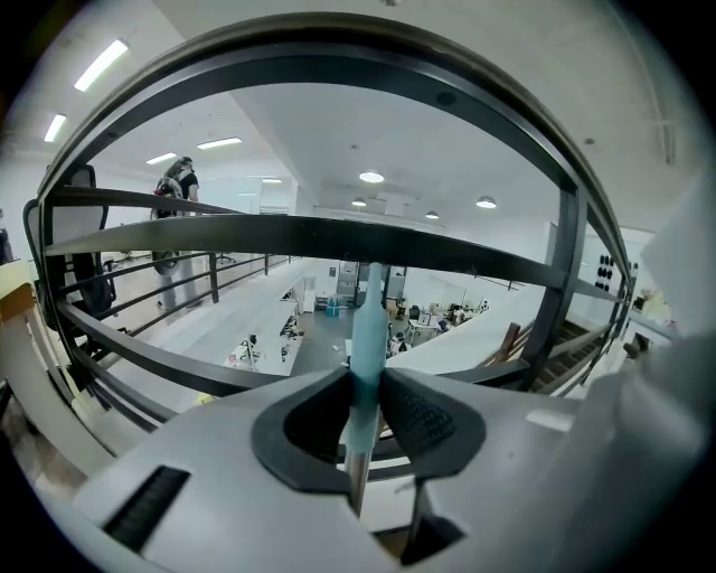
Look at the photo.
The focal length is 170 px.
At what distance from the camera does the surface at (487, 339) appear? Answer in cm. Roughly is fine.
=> 223 centimetres
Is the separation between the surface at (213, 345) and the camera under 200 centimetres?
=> Yes
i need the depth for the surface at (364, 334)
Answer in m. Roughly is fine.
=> 0.10 metres
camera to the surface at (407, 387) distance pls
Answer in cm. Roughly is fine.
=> 8 centimetres
